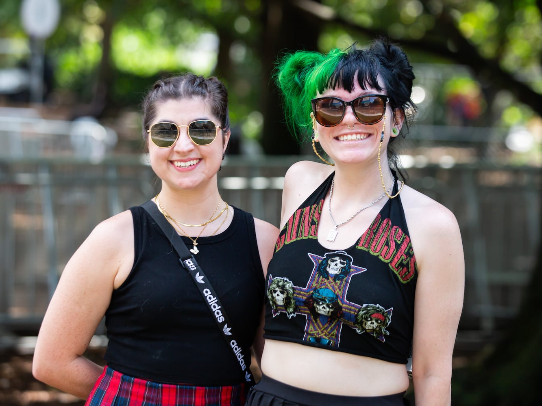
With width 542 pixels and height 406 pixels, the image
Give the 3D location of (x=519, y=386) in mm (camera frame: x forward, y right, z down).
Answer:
(4509, 1669, 1238)

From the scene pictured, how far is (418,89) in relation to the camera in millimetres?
17156

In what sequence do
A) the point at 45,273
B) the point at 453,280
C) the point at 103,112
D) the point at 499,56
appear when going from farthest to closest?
the point at 103,112
the point at 499,56
the point at 45,273
the point at 453,280

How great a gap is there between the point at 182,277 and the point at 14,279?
16.4 ft

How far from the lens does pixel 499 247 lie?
770 cm

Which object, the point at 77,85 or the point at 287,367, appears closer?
the point at 287,367

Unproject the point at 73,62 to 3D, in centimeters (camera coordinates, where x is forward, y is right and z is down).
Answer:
(2613, -773, -551)

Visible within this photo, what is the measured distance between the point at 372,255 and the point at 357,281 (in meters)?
0.10

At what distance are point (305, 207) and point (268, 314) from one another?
1.34 feet

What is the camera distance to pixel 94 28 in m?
24.7

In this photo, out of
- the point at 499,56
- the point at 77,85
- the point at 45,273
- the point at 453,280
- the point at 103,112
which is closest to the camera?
the point at 453,280

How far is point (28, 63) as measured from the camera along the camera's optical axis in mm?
22545

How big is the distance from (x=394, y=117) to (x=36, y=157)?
4.93 metres

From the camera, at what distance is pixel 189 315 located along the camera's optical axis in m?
2.23

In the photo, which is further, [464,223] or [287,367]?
[464,223]

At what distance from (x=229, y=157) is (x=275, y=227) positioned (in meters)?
5.28

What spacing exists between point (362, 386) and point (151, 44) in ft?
62.1

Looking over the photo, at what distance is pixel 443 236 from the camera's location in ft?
6.95

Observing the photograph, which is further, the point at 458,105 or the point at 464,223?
the point at 458,105

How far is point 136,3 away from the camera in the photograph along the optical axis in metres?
10.5

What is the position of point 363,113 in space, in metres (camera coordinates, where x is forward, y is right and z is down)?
(2.21, 0.30, -0.30)

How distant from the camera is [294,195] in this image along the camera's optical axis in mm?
2538

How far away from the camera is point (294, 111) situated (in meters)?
2.53
